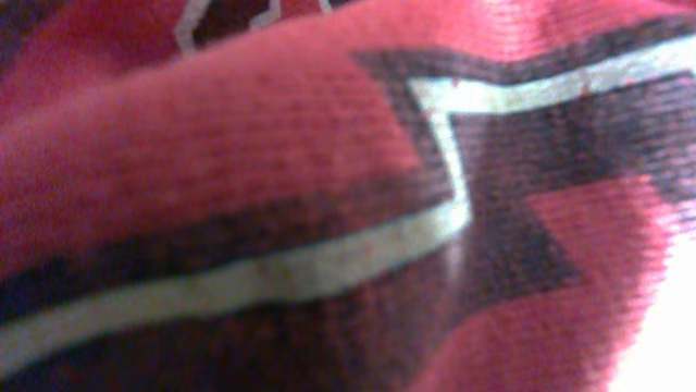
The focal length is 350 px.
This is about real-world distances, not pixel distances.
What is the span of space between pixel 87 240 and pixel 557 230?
0.284 ft

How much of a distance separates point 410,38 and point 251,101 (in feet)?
0.105

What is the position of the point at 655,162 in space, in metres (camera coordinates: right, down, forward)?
(0.068, -0.008, 0.078)

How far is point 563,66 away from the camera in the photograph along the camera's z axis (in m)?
0.081

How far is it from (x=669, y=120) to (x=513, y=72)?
0.115 ft

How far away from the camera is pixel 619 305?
0.244 feet

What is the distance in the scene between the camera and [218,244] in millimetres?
48

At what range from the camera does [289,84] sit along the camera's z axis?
0.053m

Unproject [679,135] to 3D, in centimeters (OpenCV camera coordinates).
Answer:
(7.2, -1.3, 7.7)

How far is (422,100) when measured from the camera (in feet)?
0.212

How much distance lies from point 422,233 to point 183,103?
4.2cm

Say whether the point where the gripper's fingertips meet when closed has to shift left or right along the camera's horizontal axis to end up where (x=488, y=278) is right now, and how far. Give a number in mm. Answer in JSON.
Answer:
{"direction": "right", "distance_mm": 30}

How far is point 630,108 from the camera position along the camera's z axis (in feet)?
0.259

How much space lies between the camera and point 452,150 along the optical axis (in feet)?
0.224

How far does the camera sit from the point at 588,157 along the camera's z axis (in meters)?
0.080

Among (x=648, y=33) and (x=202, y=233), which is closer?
(x=202, y=233)

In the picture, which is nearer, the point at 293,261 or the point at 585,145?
the point at 293,261

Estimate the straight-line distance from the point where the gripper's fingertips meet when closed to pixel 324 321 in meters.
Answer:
0.047

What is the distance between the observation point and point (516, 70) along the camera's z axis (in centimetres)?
8.2

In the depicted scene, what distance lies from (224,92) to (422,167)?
3.4 centimetres

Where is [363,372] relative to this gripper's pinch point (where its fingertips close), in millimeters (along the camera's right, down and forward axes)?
(3, -7, -42)

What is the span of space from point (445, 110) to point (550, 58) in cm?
3.5

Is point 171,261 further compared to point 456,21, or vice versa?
point 456,21

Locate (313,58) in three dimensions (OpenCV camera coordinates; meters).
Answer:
(-0.006, -0.022, 0.056)
